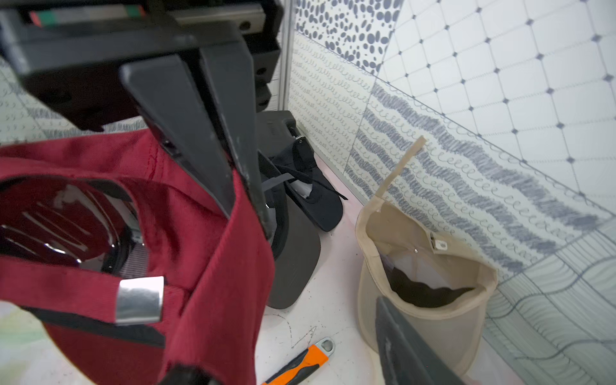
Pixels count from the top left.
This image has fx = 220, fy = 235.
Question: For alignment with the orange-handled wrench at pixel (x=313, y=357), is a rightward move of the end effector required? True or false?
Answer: True.

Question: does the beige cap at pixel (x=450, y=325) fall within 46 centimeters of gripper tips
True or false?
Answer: True.

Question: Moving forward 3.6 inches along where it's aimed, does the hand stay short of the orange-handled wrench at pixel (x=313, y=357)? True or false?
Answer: True.

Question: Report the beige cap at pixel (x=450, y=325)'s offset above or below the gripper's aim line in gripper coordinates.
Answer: 23.3 centimeters down.

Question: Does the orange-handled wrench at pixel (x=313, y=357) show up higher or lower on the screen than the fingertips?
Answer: Lower.

